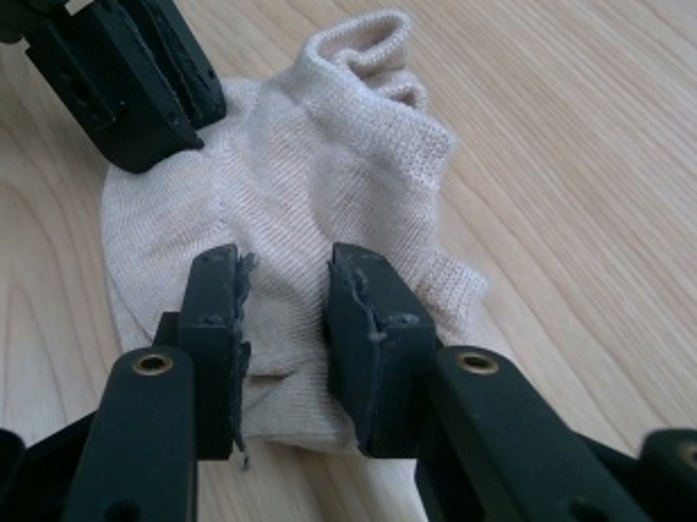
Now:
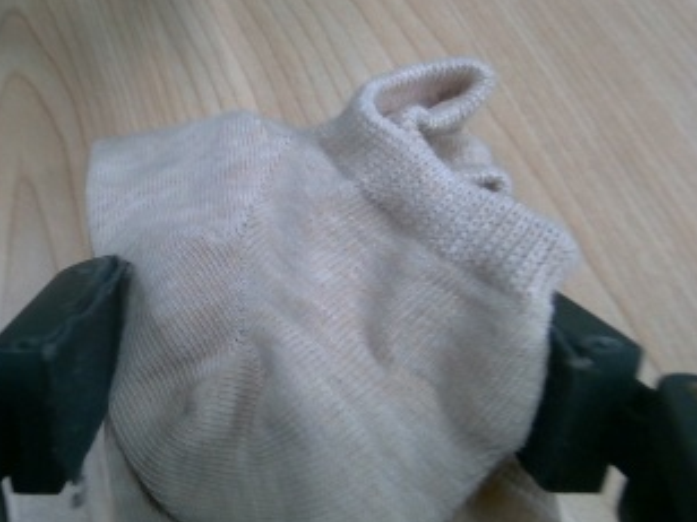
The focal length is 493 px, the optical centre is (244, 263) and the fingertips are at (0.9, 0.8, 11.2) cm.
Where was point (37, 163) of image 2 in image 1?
[28, 270]
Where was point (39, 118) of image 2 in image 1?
[28, 224]
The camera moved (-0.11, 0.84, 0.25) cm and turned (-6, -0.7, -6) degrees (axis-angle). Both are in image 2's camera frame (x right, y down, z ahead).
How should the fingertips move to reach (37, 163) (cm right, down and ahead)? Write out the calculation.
In image 1: (28, 270)
Lens distortion: small
Without the rotation = (28, 270) rotated by (6, 0.7, 6) degrees = (37, 196)
Disparity in y = 196 − 163 = 33 px
Pixels from centre = 196 − 263 = -67 px
Depth = (focal length × move down − pixels from centre × move ahead) ÷ disparity = (493 × 0.84 − (-67) × 0.25) ÷ 33 = (414.12 − (-16.75)) ÷ 33 = 430.87 ÷ 33 = 13.1 cm
Right of the camera = (x − centre x) × depth ÷ focal length = (37 − 244) × 13.1 ÷ 493 = -5.5 cm
Down from the camera = (y − centre y) × depth ÷ focal length = (163 − 263) × 13.1 ÷ 493 = -2.7 cm
From the fingertips = (right, down, depth) − fingertips = (-5.5, -2.7, 13.1) − (0.9, 0.8, 11.2) = (-6.4, -3.5, 1.9) cm
Between the fingers? no
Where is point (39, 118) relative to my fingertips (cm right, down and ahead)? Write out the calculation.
In image 1: (28, 224)
Lens distortion: small
Without the rotation = (28, 224) rotated by (6, 0.7, 6) degrees = (40, 149)
Disparity in y = 149 − 118 = 31 px
Pixels from centre = 149 − 263 = -114 px
Depth = (focal length × move down − pixels from centre × move ahead) ÷ disparity = (493 × 0.84 − (-114) × 0.25) ÷ 31 = (414.12 − (-28.5)) ÷ 31 = 442.62 ÷ 31 = 14.3 cm
Right of the camera = (x − centre x) × depth ÷ focal length = (39 − 244) × 14.3 ÷ 493 = -5.9 cm
Down from the camera = (y − centre y) × depth ÷ focal length = (118 − 263) × 14.3 ÷ 493 = -4.2 cm
From the fingertips = (right, down, depth) − fingertips = (-5.9, -4.2, 14.3) − (0.9, 0.8, 11.2) = (-6.8, -5.0, 3.1) cm
Between the fingers? no
